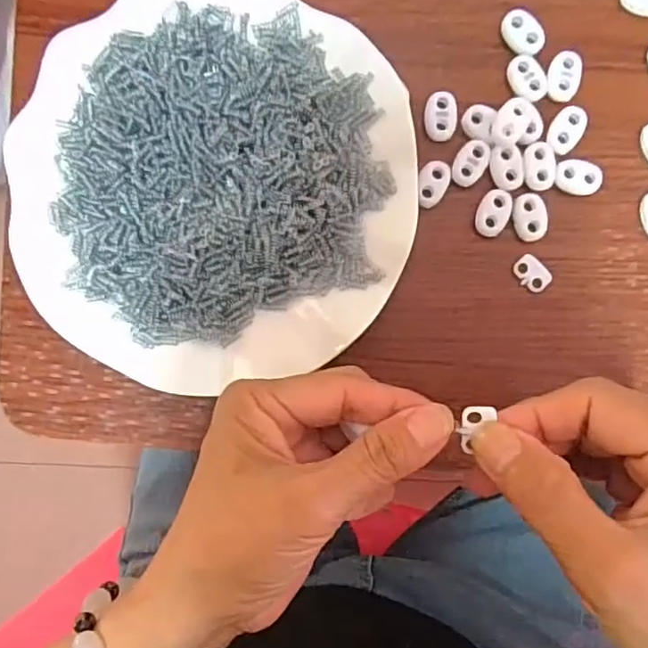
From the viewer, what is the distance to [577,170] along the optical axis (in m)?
0.304

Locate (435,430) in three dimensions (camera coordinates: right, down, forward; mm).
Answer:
(40, 39, 213)

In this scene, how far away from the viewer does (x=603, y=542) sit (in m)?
0.178

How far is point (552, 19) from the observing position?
31.2cm

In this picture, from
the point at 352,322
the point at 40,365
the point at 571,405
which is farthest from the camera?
the point at 40,365

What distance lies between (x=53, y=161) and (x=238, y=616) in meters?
0.222

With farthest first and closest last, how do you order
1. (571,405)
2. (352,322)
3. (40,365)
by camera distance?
(40,365) > (352,322) > (571,405)

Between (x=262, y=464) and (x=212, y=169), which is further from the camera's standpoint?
(x=212, y=169)

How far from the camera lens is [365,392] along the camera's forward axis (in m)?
0.225

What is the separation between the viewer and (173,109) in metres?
0.294

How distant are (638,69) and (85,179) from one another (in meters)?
0.270

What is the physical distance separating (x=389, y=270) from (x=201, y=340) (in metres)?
0.096

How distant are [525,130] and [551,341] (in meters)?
0.103

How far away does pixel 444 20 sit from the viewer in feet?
1.056

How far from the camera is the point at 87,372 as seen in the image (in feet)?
1.018

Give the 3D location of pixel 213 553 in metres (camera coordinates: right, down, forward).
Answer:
(-0.037, 0.076, 0.192)

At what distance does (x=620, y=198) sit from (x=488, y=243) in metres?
0.068

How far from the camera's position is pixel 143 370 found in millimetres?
283

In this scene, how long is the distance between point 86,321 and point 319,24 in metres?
0.174

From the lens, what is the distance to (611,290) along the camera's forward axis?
0.307 metres

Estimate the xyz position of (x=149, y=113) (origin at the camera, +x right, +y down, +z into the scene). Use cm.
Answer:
(-8.1, -9.6, 29.4)

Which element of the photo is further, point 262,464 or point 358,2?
point 358,2
